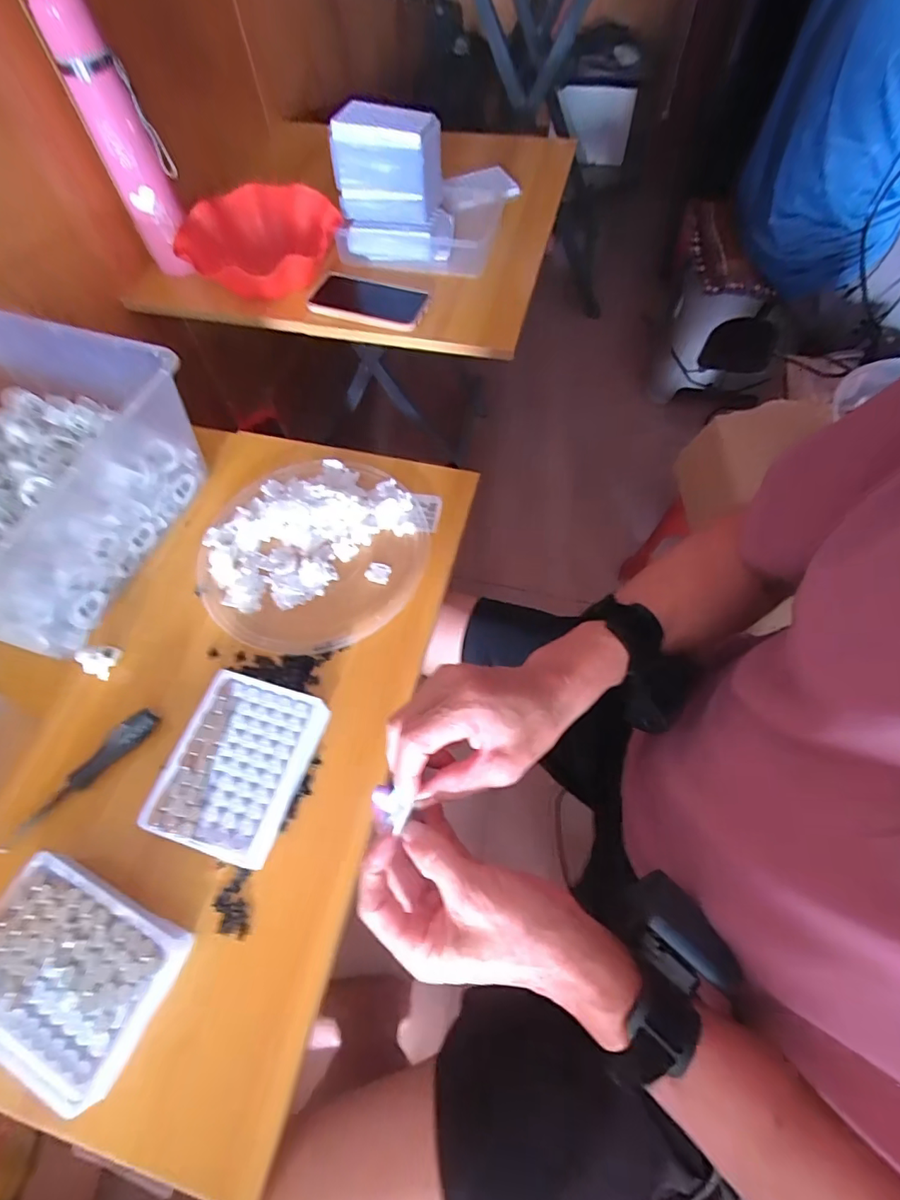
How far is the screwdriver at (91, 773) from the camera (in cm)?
42.6
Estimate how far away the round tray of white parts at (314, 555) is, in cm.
53.9
